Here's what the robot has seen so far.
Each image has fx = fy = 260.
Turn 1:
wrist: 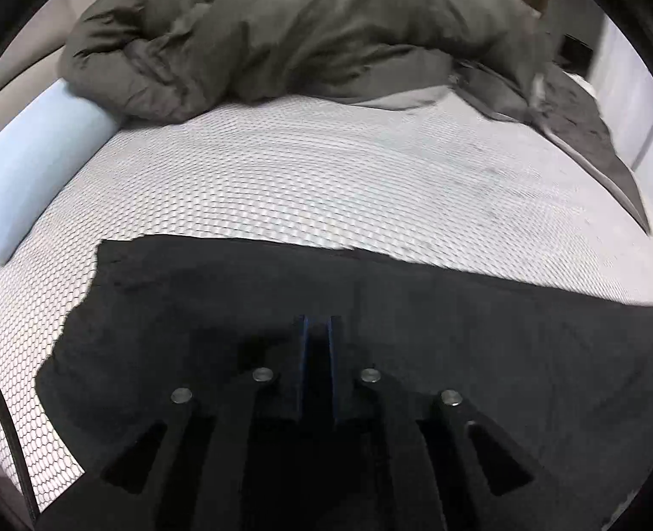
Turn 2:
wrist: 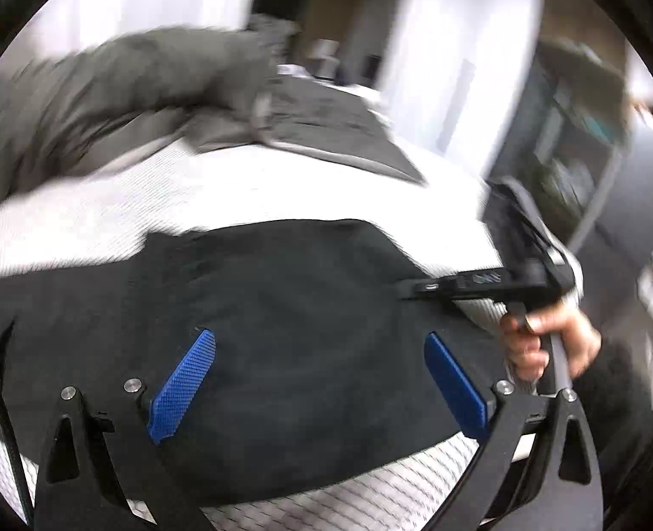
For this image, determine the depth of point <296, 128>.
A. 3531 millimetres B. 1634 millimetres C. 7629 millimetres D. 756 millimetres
D. 756 millimetres
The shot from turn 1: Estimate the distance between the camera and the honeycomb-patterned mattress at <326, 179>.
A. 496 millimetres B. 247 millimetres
B. 247 millimetres
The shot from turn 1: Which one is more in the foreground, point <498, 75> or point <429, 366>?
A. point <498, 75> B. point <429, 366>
B. point <429, 366>
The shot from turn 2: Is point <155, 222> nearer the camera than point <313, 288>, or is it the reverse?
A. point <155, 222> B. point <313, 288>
B. point <313, 288>
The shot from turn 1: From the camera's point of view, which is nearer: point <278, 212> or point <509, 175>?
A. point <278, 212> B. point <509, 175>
A. point <278, 212>
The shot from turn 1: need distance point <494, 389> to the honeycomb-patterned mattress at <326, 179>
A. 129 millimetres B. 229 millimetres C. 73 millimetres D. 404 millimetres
B. 229 millimetres
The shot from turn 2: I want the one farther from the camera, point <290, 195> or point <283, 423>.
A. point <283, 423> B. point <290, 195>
B. point <290, 195>
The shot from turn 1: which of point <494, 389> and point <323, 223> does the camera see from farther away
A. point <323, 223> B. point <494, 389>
A. point <323, 223>
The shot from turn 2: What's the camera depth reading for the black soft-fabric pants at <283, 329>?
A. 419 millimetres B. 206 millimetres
B. 206 millimetres
